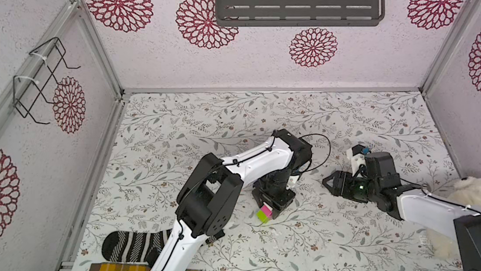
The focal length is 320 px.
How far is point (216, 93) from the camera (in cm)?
123.3
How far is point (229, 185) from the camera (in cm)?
56.7
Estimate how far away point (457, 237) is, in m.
0.49
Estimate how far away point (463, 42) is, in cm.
107.2
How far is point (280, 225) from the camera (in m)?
0.91
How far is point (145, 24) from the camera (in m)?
1.06
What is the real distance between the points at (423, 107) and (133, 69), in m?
1.08
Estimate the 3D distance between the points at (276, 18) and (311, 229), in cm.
60.9
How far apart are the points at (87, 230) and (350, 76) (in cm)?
102.0
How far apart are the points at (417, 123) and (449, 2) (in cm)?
40.1
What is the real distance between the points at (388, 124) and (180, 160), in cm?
72.3
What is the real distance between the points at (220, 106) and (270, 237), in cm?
51.3
